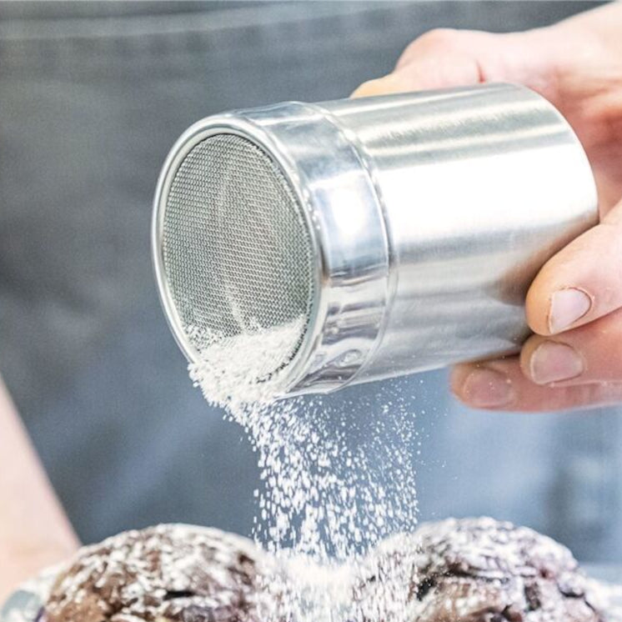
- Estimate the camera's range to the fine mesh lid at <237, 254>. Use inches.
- 19.0 inches
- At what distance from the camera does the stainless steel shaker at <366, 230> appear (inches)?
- 17.6 inches
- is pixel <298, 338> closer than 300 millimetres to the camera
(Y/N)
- N
